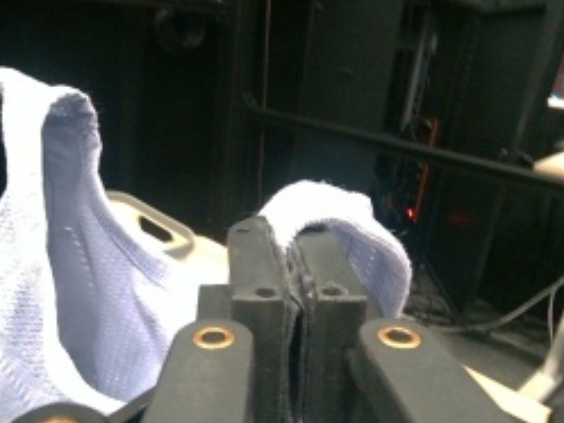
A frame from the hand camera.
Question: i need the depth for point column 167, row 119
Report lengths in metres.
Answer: 1.462 metres

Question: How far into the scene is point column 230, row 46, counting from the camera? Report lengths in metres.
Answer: 1.445 metres

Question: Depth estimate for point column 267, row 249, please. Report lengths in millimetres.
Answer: 94 millimetres

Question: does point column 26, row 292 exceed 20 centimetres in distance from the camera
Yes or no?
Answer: No

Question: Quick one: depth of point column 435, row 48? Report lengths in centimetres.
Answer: 190.6 centimetres

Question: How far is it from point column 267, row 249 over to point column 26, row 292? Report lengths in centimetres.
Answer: 5.2 centimetres

